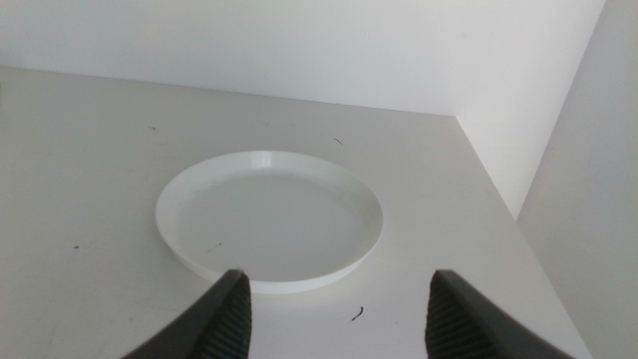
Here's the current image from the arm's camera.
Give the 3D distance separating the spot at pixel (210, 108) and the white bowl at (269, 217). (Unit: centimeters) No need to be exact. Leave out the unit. 25
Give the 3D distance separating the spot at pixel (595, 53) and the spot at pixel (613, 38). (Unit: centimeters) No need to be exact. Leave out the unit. 3
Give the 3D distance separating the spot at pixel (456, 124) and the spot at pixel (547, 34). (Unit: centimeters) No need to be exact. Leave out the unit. 16
